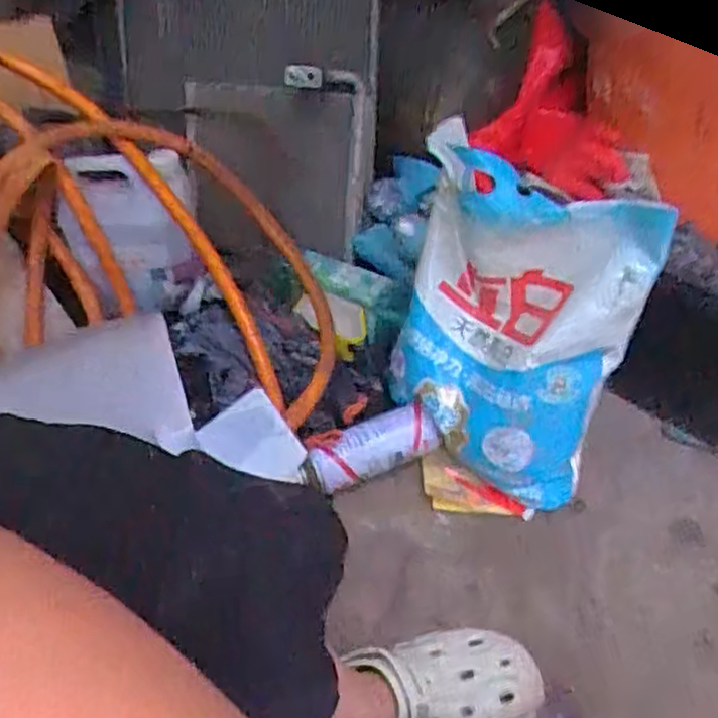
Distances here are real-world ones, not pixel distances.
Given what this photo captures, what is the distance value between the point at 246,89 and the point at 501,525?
673 millimetres

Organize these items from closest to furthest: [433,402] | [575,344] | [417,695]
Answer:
[417,695], [575,344], [433,402]

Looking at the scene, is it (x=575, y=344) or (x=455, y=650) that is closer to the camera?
(x=455, y=650)

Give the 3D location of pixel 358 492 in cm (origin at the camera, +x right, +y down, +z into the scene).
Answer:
(-0.1, 15.5, 84.8)

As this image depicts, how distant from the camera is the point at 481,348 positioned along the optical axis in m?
0.849

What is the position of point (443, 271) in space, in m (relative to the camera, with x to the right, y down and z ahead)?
(0.095, -0.098, 0.822)

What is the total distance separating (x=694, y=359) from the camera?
0.890 metres

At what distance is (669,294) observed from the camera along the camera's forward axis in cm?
87.0

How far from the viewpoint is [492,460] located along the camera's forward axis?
31.94 inches

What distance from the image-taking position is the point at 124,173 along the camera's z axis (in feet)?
3.071

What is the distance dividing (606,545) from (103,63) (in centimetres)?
105.4

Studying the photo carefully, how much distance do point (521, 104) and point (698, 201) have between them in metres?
0.314

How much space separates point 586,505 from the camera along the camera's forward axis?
0.856 m

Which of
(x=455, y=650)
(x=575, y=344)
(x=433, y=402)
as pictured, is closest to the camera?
(x=455, y=650)

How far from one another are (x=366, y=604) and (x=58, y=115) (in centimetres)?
74.8

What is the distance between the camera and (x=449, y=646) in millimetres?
660

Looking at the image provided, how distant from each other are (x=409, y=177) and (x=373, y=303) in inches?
7.90

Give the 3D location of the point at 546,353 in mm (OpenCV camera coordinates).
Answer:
(191, -6, 748)

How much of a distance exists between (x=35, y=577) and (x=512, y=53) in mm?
1130

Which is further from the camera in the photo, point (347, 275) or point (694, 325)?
point (347, 275)

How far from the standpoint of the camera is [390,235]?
3.472 feet

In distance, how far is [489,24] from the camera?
1044 millimetres

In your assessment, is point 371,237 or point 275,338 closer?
point 275,338
